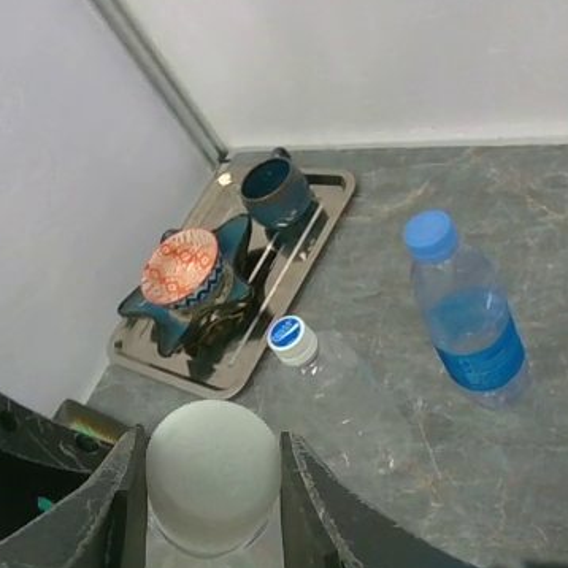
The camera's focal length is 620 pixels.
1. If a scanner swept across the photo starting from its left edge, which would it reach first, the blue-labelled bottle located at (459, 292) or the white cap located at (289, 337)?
The white cap.
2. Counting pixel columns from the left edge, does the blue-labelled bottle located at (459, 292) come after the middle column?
Yes.
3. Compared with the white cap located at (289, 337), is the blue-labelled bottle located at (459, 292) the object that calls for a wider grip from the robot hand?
Yes.
